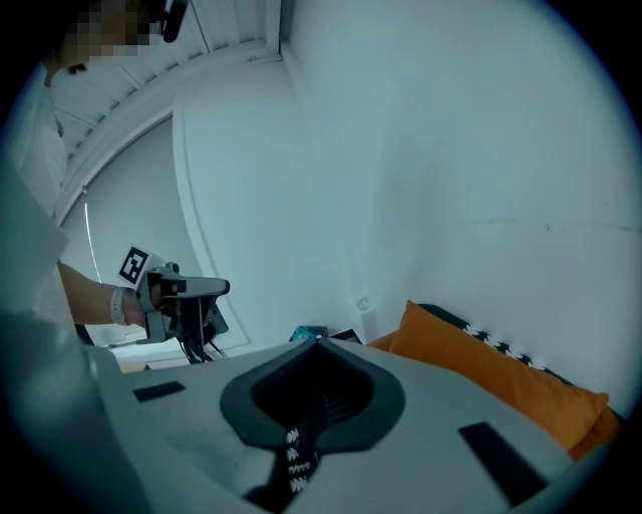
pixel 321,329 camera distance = 1.019 meters.
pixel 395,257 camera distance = 0.605 meters.
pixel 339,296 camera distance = 1.088 meters.
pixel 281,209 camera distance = 0.927 meters.
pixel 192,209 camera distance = 0.803 meters.
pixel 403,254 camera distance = 0.550 meters.
